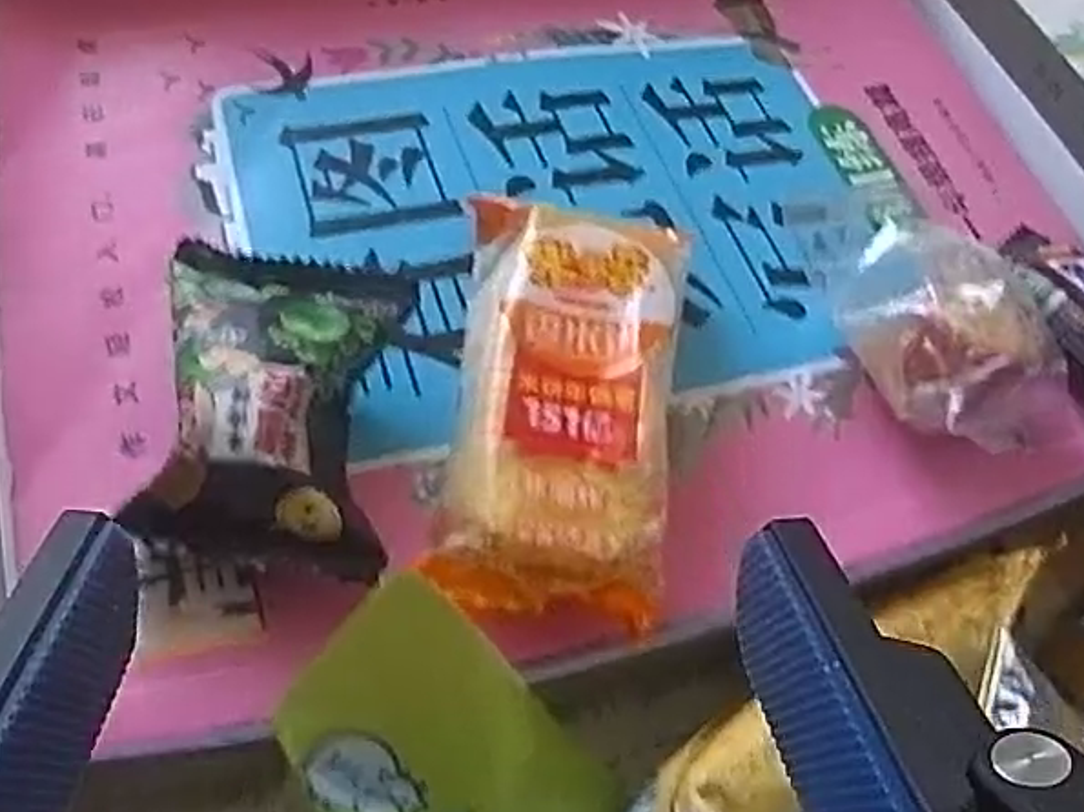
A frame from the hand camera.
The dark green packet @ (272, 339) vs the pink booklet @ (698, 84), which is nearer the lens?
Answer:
the dark green packet
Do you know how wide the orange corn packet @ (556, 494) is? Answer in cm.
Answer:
about 4.0 cm
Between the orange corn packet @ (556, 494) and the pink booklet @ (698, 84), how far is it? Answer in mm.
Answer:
about 162 mm
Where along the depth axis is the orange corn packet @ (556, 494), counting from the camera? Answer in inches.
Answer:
about 8.0 in
